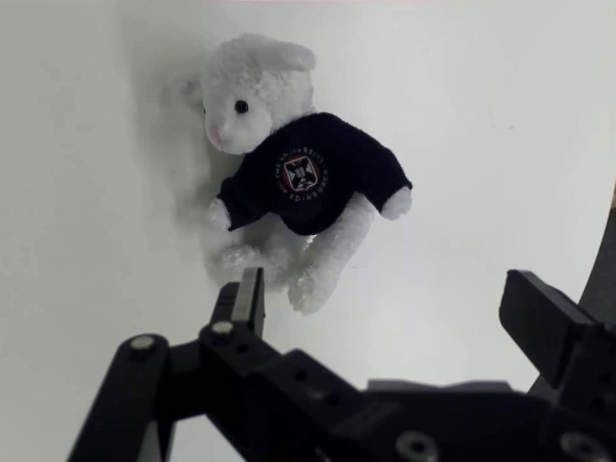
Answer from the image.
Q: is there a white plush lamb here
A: yes
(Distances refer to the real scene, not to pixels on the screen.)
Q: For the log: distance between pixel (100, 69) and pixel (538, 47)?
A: 57.2 cm
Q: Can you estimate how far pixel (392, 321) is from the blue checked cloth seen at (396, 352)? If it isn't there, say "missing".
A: missing
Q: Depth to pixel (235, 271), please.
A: 49.8 cm
